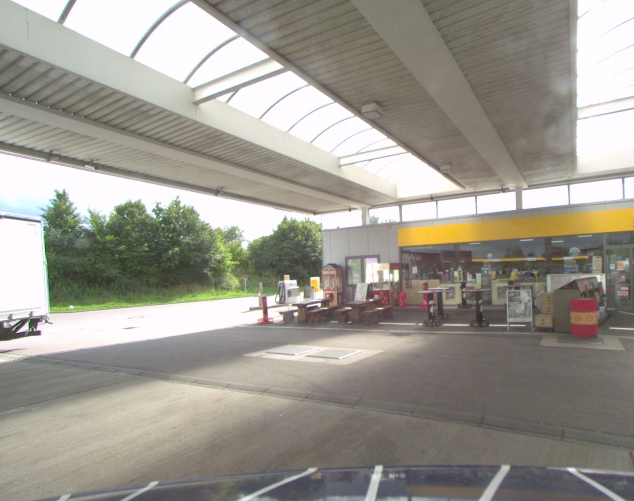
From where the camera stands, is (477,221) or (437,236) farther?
(437,236)

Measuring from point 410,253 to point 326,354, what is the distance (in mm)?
10093

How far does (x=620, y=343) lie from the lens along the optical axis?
7437mm

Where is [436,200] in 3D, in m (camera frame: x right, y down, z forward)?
(5.45, -2.27, 16.47)

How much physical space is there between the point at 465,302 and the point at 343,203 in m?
6.78

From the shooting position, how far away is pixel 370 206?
18.1 metres

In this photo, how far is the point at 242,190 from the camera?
14818mm

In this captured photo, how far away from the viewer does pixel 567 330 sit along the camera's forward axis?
830cm

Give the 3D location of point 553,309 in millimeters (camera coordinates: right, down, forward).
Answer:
(6212, 1528, 8881)

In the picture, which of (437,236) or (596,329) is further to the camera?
(437,236)

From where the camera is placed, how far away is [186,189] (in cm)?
1469

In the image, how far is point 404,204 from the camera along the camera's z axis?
1746 centimetres

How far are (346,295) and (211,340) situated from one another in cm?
810

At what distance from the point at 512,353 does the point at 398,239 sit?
1013 cm

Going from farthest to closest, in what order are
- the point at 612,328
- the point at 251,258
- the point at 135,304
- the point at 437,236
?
the point at 251,258
the point at 135,304
the point at 437,236
the point at 612,328

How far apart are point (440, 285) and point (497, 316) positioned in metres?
3.37

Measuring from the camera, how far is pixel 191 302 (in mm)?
30396

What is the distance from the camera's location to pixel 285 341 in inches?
433

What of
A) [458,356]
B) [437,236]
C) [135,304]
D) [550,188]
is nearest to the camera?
[458,356]

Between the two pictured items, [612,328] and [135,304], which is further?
[135,304]

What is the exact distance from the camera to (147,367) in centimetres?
838

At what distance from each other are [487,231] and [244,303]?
18.6m

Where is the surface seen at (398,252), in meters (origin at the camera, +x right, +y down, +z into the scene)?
(3.85, 0.11, 17.13)
